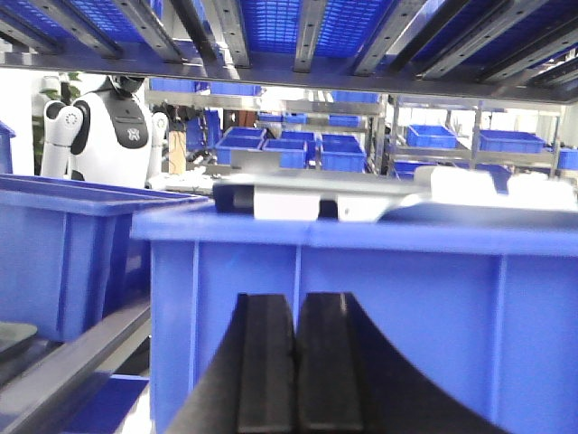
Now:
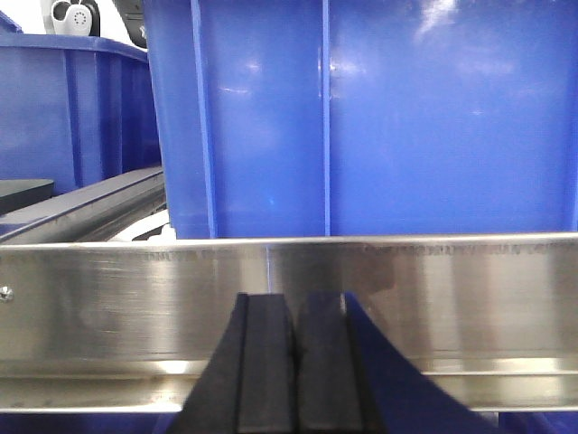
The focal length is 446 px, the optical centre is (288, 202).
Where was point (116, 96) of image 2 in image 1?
[107, 246]
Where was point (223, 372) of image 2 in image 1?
on the gripper
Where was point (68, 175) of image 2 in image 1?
[50, 320]
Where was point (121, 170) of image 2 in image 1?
[101, 314]
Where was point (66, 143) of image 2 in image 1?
[53, 293]
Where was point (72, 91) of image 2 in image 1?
[67, 246]
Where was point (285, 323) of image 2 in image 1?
on the gripper
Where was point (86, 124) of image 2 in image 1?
[75, 274]
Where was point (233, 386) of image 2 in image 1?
on the gripper
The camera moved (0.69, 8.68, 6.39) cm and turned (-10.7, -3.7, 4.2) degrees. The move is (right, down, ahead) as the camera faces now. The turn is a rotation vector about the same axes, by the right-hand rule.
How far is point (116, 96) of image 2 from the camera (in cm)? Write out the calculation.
Match in image 1: (107, 246)
Lens distortion: small
Corrected for the turn = (107, 246) rotated by (10.7, 3.7, -4.2) degrees = (141, 174)
Disparity in y = 174 - 96 = 78 px
Pixels from centre = 174 - 202 = -28 px
Depth = (focal length · move down - pixels from centre · move ahead) / disparity = (446 · 8.68 - (-28) · 6.39) / 78 = (3871.28 - (-178.92)) / 78 = 4050.2 / 78 = 51.9 cm
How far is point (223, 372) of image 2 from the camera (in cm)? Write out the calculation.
Match in image 1: it moves with the camera, so can't triangulate
Depth ≈ 8.4 cm
